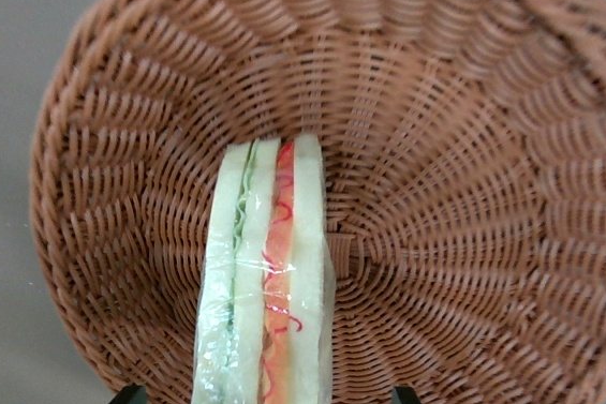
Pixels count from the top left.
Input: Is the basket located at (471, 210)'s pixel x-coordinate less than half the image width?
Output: no
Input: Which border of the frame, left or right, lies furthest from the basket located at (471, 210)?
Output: left
